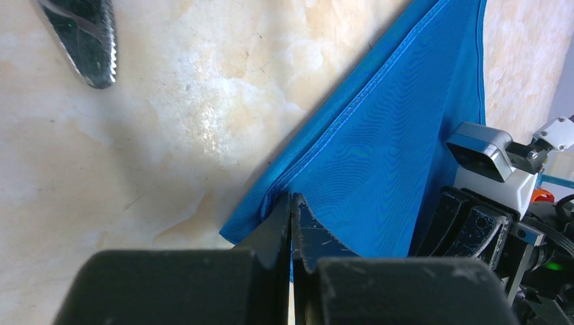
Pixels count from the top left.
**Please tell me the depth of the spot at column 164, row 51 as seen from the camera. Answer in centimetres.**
approx. 9.8 cm

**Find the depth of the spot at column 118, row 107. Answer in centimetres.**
approx. 9.4 cm

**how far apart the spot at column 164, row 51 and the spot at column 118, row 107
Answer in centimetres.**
approx. 2.4 cm

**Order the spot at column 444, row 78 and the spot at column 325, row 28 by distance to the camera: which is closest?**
the spot at column 325, row 28

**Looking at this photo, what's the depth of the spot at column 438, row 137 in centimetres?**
approx. 24.6 cm

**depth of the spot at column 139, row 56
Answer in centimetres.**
approx. 9.4 cm

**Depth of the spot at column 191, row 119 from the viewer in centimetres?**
approx. 11.1 cm

